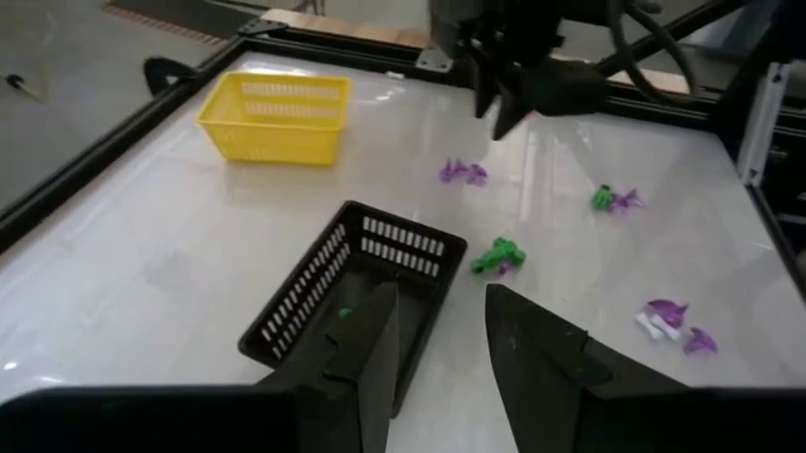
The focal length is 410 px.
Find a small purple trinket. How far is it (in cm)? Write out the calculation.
Location: (664, 307)
Edge pixels: (651, 309), (683, 317)
Size in pixels = √((683 − 651)² + (317 − 309)²) = 33 px
Physical size ≈ 2.8 cm
Depth = focal length × physical size / size in pixels = 410 × 2.8 / 33 = 34.8 cm
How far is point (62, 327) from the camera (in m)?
0.32
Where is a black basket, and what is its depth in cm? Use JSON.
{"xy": [373, 249], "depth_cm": 37.3}
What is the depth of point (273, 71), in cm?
60.7
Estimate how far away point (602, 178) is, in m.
0.48
